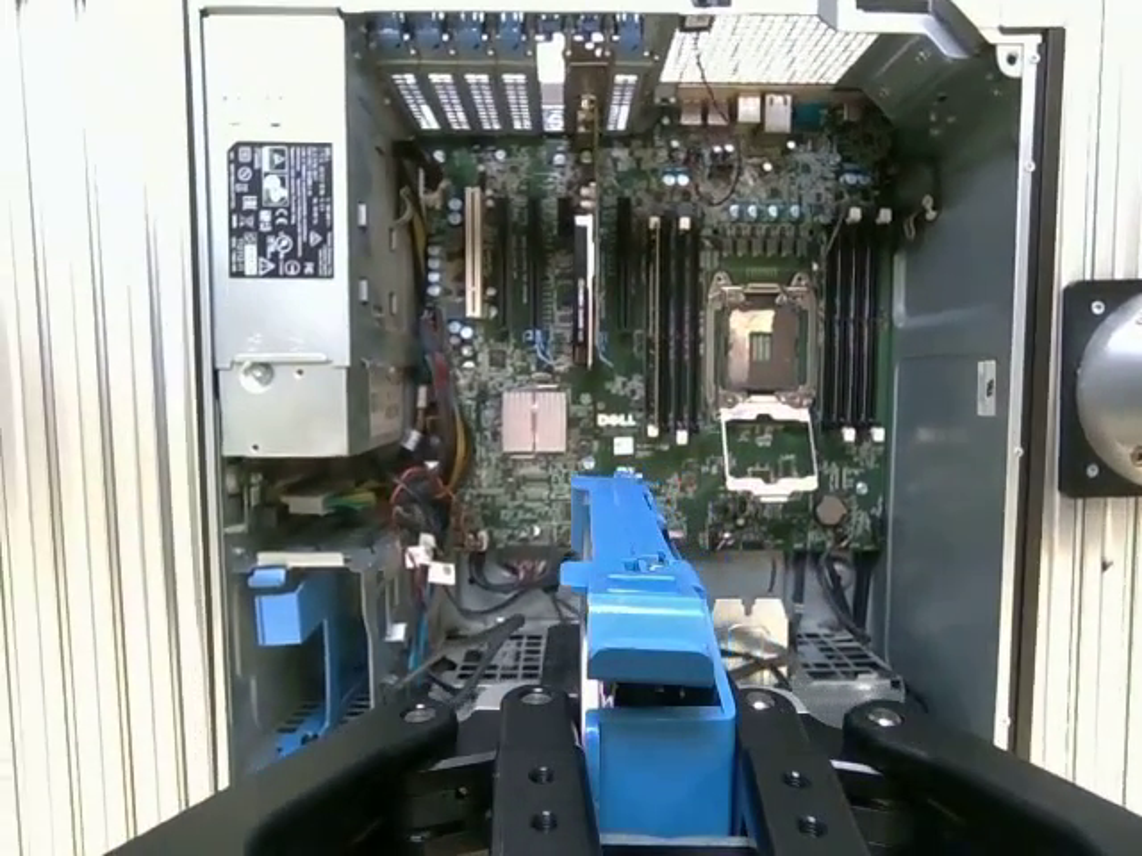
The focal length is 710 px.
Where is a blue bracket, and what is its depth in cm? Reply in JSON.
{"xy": [661, 758], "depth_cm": 10.5}
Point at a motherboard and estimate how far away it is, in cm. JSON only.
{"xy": [661, 302], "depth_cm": 48.9}
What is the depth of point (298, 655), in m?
0.43
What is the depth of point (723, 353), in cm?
49.3
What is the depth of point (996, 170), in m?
0.36
